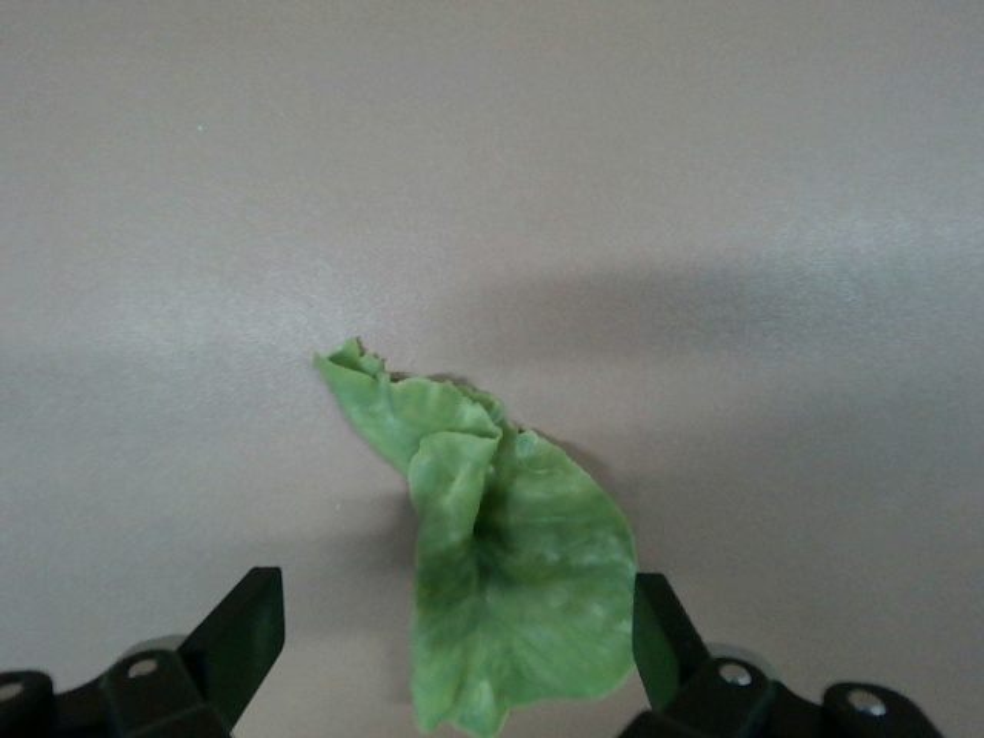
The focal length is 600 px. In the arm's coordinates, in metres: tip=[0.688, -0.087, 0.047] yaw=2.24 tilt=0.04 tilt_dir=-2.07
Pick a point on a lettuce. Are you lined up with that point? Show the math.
Lettuce: at (525, 545)
Spot straight below the gripper: (467, 557)
Error right in the picture ≈ 0.018 m
Error up in the picture ≈ 0.002 m
Picture right, in the arm's axes = (cos(yaw), sin(yaw)) = (cos(2.24), sin(2.24)) = (-0.620, 0.784)
Picture up, in the arm's axes = (-sin(yaw), cos(yaw)) = (-0.784, -0.620)
Move = error right × picture right + error up × picture up = 0.018 × (-0.620, 0.784) + 0.002 × (-0.784, -0.620) = (-0.013, 0.013) m
New position = tip + move = (0.688, -0.087) + (-0.013, 0.013) = (0.675, -0.074) m
Length of the move = √((-0.013)² + 0.013²) = 0.018 m
Lined up (within 0.02 m)? 0.018 < 0.02, so yes
